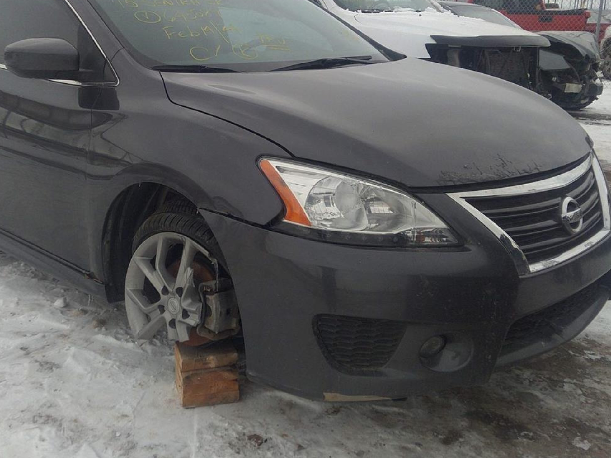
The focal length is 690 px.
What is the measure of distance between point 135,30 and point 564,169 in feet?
5.42

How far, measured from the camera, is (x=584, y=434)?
2505 millimetres

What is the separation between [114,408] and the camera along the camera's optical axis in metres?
2.43

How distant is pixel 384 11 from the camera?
279 inches

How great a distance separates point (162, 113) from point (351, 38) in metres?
1.38

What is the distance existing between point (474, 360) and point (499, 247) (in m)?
0.34

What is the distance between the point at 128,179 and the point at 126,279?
438 millimetres

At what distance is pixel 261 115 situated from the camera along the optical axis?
2167 mm

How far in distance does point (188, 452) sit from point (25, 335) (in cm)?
108

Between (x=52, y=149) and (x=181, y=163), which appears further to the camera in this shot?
(x=52, y=149)

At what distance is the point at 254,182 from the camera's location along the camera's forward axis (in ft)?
6.73

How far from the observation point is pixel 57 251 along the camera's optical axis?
2.85 m

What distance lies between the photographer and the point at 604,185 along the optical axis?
2734mm

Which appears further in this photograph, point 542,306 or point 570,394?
point 570,394

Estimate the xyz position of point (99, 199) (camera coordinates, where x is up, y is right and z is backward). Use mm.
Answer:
(109, -776, -2549)

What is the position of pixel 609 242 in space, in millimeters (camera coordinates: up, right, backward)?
(-43, 1062, -2546)

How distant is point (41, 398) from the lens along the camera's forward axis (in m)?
2.46

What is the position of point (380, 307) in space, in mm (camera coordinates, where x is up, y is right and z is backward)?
(-218, 206, -1979)

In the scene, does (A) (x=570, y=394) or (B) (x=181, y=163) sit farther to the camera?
(A) (x=570, y=394)

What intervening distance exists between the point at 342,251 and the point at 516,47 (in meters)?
5.36

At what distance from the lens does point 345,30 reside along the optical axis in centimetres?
346
